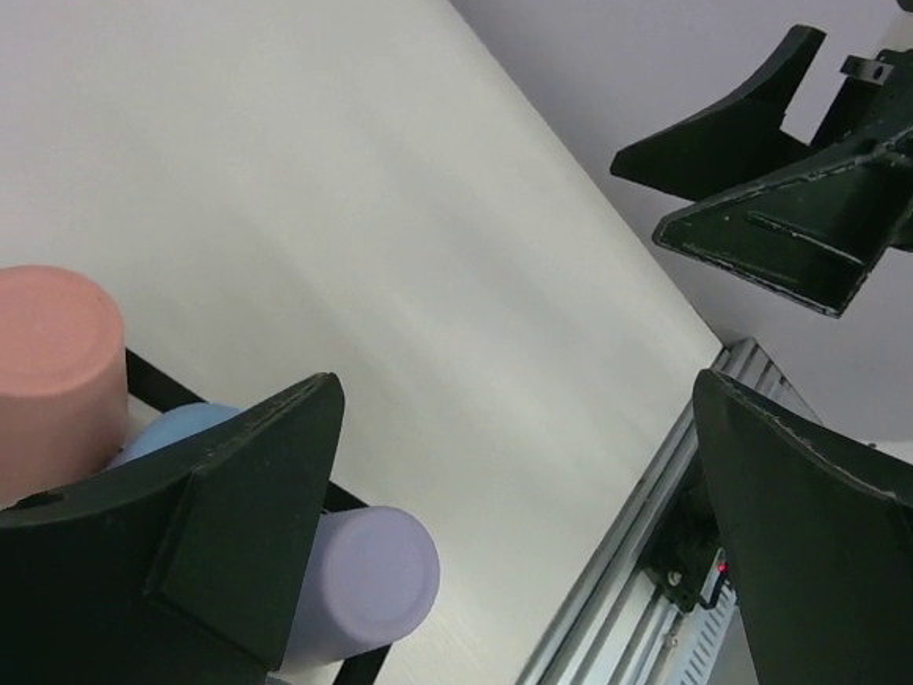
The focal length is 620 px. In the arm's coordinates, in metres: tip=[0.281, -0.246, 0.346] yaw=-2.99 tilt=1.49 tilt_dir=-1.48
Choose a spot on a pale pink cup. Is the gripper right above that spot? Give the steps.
Pale pink cup: pixel (65, 418)
Going straight down, the gripper lands at: (233, 591)
Offset right in the image ≈ -0.108 m
Offset up in the image ≈ 0.042 m
Image right, in the arm's axes = (cos(yaw), sin(yaw)) = (cos(-2.99), sin(-2.99)) = (-0.989, -0.151)
Image up, in the arm's axes = (-sin(yaw), cos(yaw)) = (0.151, -0.989)
Move = offset right × image right + offset up × image up = -0.108 × (-0.989, -0.151) + 0.042 × (0.151, -0.989) = (0.113, -0.025) m
New position = tip + move = (0.281, -0.246) + (0.113, -0.025) = (0.394, -0.271) m
Length of the move = √(0.113² + (-0.025)²) = 0.116 m
Lined up (within 0.02 m)? 0.116 ≥ 0.02, so no
